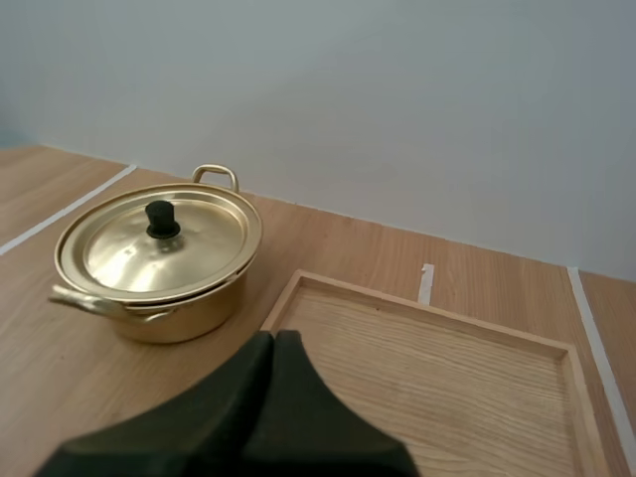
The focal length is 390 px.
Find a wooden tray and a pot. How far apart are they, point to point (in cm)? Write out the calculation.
Wooden tray: pixel (484, 399), depth ≈ 30.1 cm
Pot: pixel (155, 260), depth ≈ 31.0 cm
Gap in the image plane ≈ 28.4 cm
Depth gap = 31.0 − 30.1 = 0.9 cm
Straight-line distance = √(gap in the image plane² + depth gap²) = √(28.4² + 0.9²) = 28.4 cm
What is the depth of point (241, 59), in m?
0.433
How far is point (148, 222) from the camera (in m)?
0.349
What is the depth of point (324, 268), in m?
0.427
